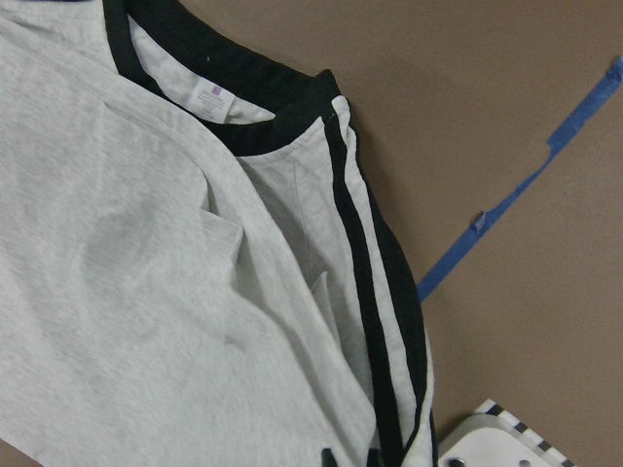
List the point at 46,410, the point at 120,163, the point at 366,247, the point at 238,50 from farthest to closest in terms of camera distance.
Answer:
1. the point at 46,410
2. the point at 120,163
3. the point at 238,50
4. the point at 366,247

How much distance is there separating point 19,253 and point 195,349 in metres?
0.153

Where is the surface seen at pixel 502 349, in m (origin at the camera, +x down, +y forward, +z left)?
(0.075, 0.286, -0.121)

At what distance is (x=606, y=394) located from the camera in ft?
0.918

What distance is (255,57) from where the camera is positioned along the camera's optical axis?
0.905ft

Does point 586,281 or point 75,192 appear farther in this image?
point 75,192

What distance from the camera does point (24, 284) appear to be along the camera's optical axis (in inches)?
12.85

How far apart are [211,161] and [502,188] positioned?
177mm

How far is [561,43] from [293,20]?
15.1cm

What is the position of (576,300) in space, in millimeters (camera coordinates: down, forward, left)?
(41, 271, -159)

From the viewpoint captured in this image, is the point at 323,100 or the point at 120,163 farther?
the point at 120,163

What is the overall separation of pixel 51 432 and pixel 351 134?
32.3 centimetres

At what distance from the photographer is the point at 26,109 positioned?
30.6 cm

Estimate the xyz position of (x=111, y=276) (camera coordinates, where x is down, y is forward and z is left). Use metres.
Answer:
(0.030, 0.306, 0.137)

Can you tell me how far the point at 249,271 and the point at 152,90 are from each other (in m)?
0.134

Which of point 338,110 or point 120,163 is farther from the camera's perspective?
point 120,163

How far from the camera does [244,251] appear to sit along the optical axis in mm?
269

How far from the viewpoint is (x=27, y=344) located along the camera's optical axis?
33.5 cm

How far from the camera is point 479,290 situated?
28.0 cm

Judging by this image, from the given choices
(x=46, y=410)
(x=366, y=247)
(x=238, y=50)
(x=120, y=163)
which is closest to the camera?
(x=366, y=247)

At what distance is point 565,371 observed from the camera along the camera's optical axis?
281 mm

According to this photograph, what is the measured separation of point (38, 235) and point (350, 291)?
22.7cm

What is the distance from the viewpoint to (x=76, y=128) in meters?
0.302
